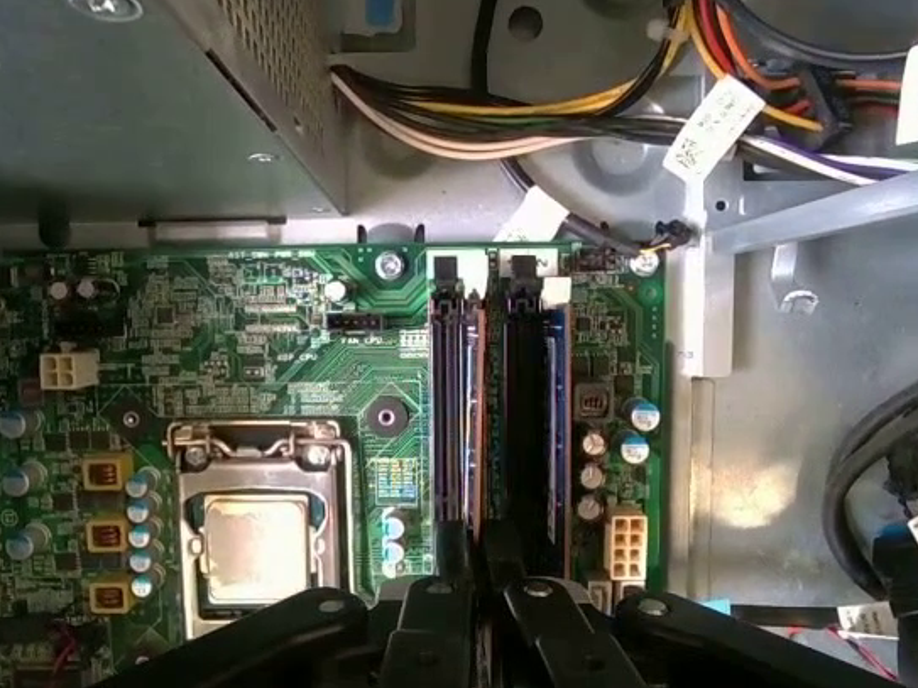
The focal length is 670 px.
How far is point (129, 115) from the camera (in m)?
0.10
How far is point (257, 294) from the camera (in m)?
0.19
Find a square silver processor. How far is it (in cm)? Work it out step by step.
Pixel: (256, 562)
Opposite edges: (205, 549), (310, 549)
Apparent span = 310 − 205 = 105 px
True span ≈ 3.0 cm
Distance = focal length × true span / apparent span = 670 × 3.0 / 105 = 19.1 cm
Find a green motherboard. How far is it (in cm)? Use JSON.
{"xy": [139, 447], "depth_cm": 19.5}
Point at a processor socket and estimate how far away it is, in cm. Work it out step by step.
Pixel: (262, 482)
Opposite edges: (179, 531), (351, 515)
Apparent span = √((351 − 179)² + (531 − 515)²) = 173 px
True span ≈ 5.0 cm
Distance = focal length × true span / apparent span = 670 × 5.0 / 173 = 19.4 cm
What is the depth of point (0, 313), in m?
0.19
